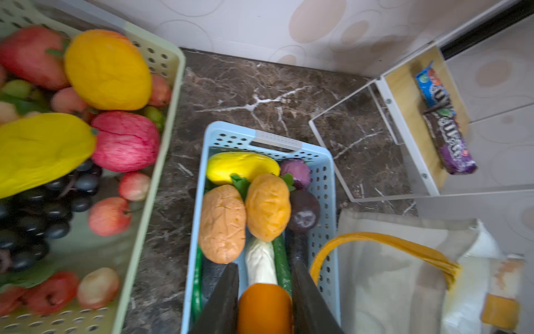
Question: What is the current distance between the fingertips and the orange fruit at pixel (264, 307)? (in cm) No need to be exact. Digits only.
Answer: 2

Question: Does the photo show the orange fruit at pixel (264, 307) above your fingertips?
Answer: no

